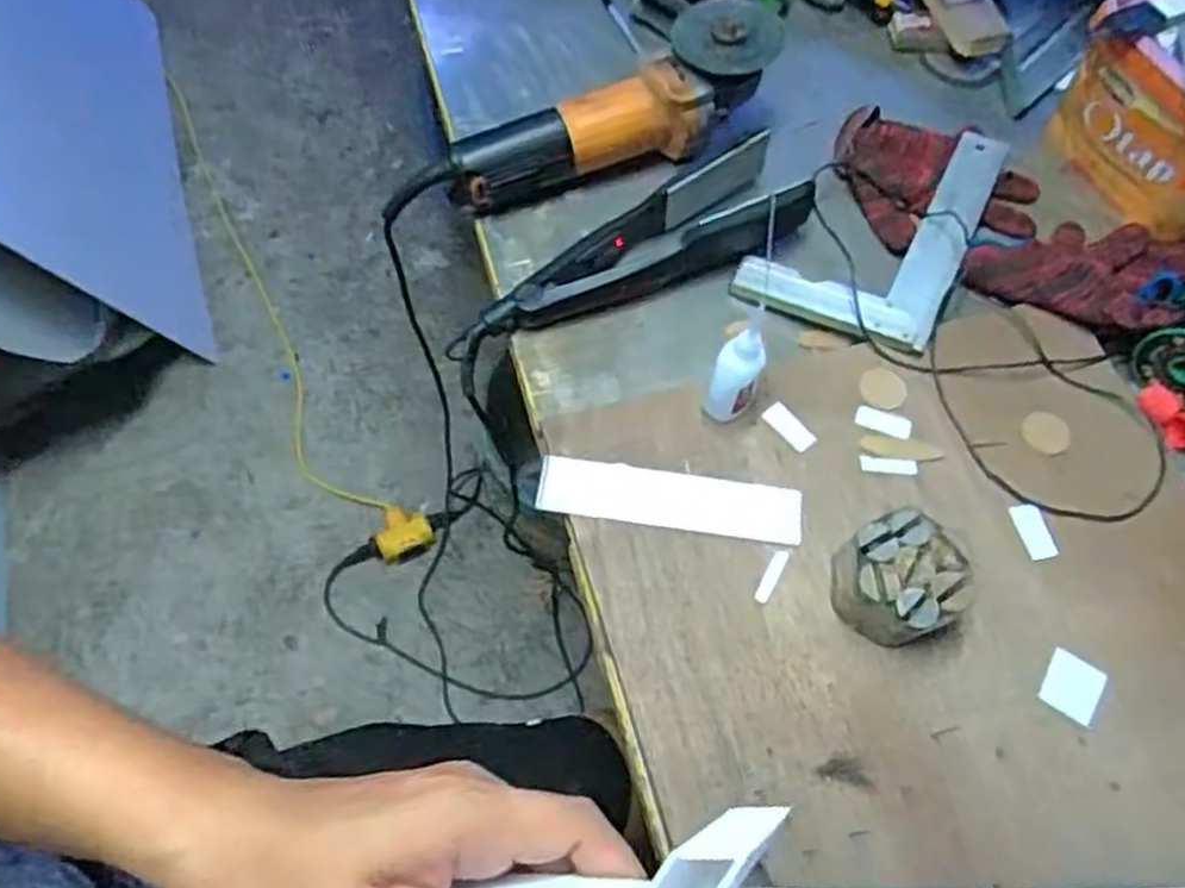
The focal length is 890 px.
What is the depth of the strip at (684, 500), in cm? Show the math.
Edges: (539, 482), (802, 520)
Actual size ≈ 17.9 cm
Apparent size = sqrt((802 - 539)^2 + (520 - 482)^2) = 266 px
Depth = focal length * actual size / apparent size = 890 * 17.9 / 266 = 59.9 cm
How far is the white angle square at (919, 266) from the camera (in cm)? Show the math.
Edges: (969, 130), (880, 345)
Actual size ≈ 18.8 cm
Apparent size = sqrt((969 - 880)^2 + (345 - 130)^2) = 233 px
Depth = focal length * actual size / apparent size = 890 * 18.8 / 233 = 71.8 cm
